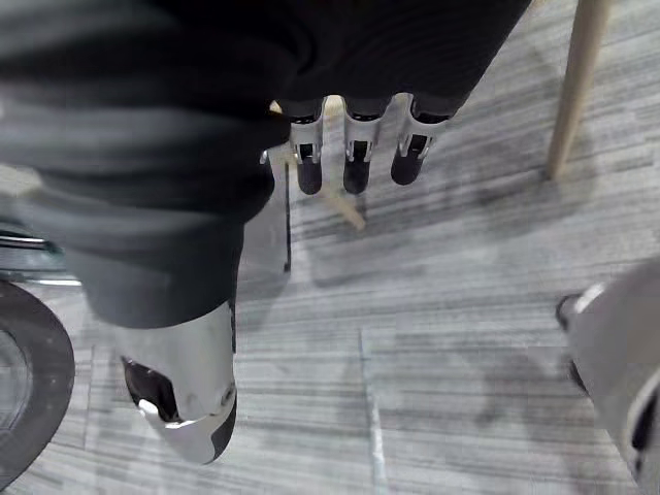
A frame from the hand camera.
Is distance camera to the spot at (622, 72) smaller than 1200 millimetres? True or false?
True.
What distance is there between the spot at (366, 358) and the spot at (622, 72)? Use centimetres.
68.3 centimetres.
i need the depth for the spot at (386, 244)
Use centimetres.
66.6 centimetres.
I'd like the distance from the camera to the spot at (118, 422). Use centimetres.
94.0 centimetres.
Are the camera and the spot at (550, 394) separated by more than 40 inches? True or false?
False.
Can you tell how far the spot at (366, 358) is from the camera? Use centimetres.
63.3 centimetres.
